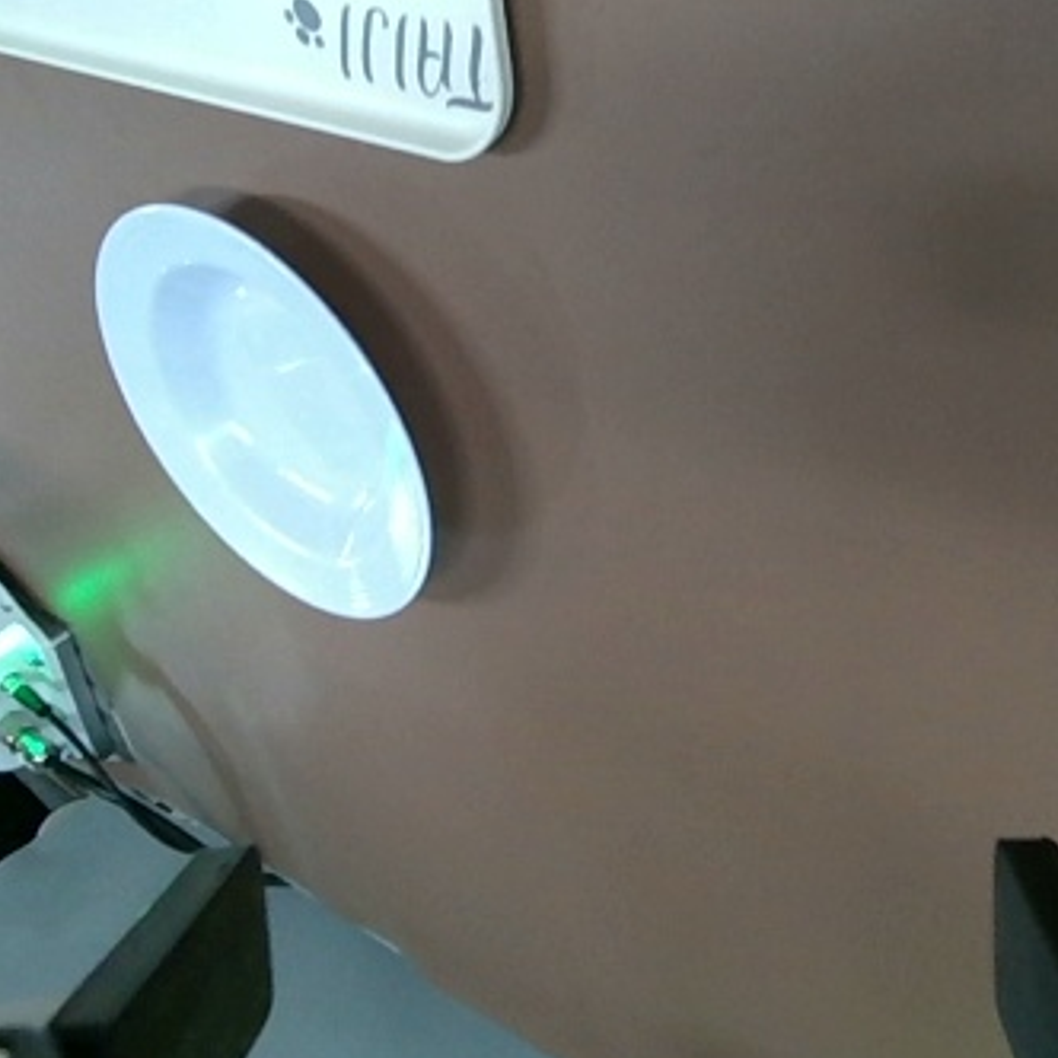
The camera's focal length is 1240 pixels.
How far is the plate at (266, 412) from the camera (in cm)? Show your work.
Actual size ≈ 21.6 cm
Edge pixels: (131, 211), (398, 611)
Size in pixels = √((398 − 131)² + (611 − 211)²) = 481 px
Distance from the camera = focal length × actual size ÷ size in pixels = 1240 × 21.6 ÷ 481 = 55.7 cm
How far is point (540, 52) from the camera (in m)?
0.412
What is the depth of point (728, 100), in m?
0.379
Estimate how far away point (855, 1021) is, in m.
0.600
